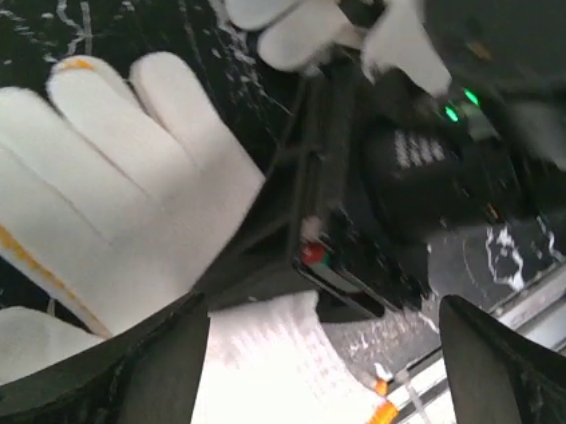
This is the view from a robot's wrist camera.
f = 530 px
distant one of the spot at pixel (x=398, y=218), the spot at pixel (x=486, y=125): spot at pixel (x=398, y=218)
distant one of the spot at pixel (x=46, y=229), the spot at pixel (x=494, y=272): spot at pixel (x=494, y=272)
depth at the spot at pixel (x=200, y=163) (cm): 26.5
